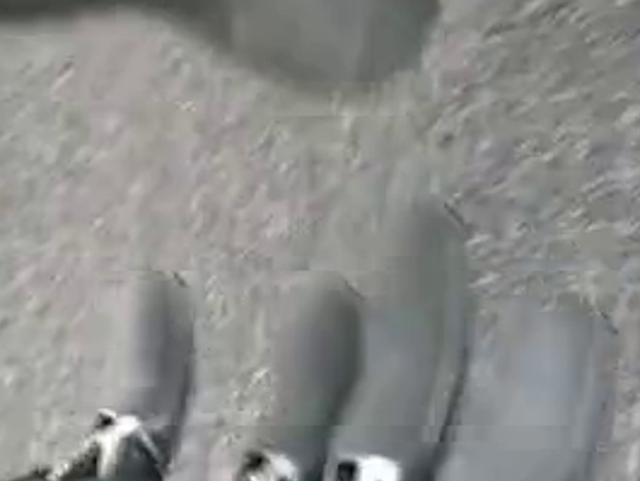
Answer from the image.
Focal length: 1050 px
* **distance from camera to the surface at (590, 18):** 0.710 m.
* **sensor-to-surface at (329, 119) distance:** 0.840 m.
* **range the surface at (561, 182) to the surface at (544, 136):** 0.037 m.
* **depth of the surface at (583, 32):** 0.710 m.
